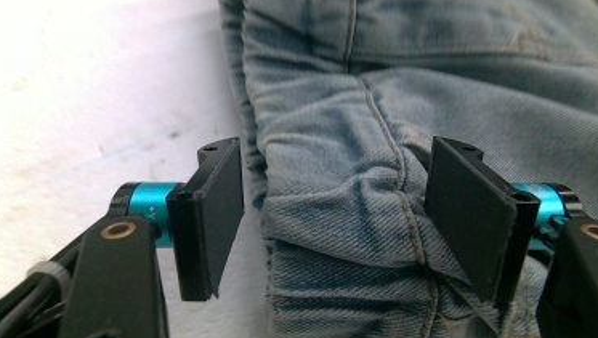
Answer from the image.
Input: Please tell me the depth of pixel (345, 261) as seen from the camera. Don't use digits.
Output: nine centimetres
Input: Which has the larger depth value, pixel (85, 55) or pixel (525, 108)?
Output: pixel (85, 55)
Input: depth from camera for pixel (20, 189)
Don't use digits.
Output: thirteen centimetres
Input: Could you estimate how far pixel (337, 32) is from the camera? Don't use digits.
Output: sixteen centimetres
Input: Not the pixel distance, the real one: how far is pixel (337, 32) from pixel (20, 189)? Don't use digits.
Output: fourteen centimetres
